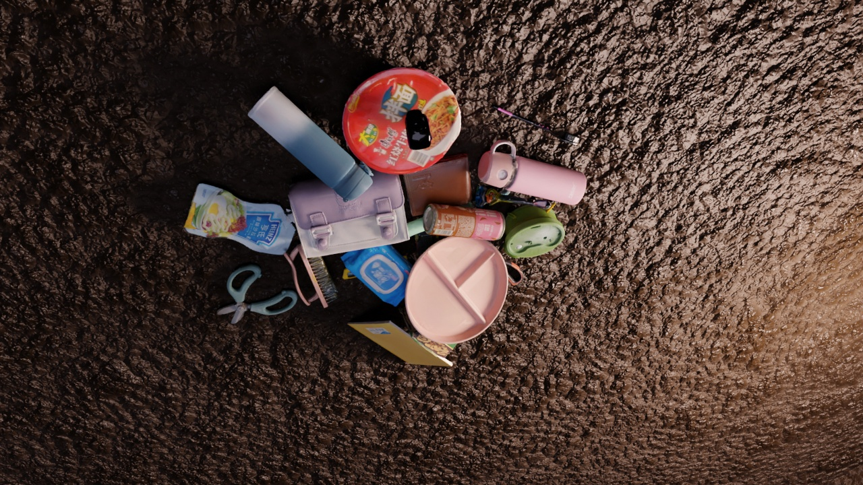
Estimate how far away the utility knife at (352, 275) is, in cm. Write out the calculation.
Edge pixels: (344, 264), (406, 261)
Real span across the view ~ 12.7 cm
Apparent span = sqrt((406 - 344)**2 + (264 - 261)**2) = 62 px
Focal length ~ 620 px
Distance = focal length * real span / apparent span = 620 * 12.7 / 62 = 127.0 cm
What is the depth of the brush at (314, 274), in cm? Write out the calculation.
Edge pixels: (297, 245), (325, 308)
Real span across the view ~ 13.5 cm
Apparent span = sqrt((325 - 297)**2 + (308 - 245)**2) = 69 px
Distance = focal length * real span / apparent span = 620 * 13.5 / 69 = 121.3 cm
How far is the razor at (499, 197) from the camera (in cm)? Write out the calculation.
Edge pixels: (475, 191), (551, 209)
Real span across the view ~ 14.5 cm
Apparent span = sqrt((551 - 475)**2 + (209 - 191)**2) = 78 px
Distance = focal length * real span / apparent span = 620 * 14.5 / 78 = 115.3 cm
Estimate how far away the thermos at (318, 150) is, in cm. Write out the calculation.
Edge pixels: (259, 98), (364, 192)
Real span across the view ~ 22.9 cm
Apparent span = sqrt((364 - 259)**2 + (192 - 98)**2) = 141 px
Distance = focal length * real span / apparent span = 620 * 22.9 / 141 = 100.7 cm
